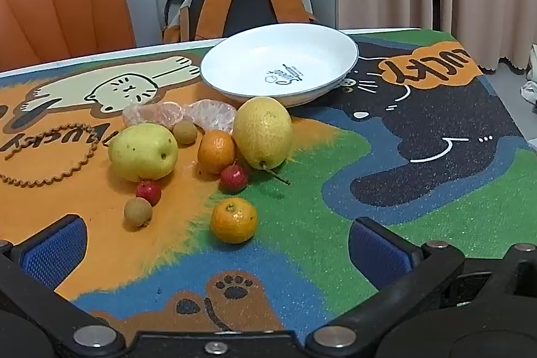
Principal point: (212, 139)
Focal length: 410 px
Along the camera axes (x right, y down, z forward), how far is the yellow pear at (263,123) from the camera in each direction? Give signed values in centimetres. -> 4.4, 0.3, 38.1
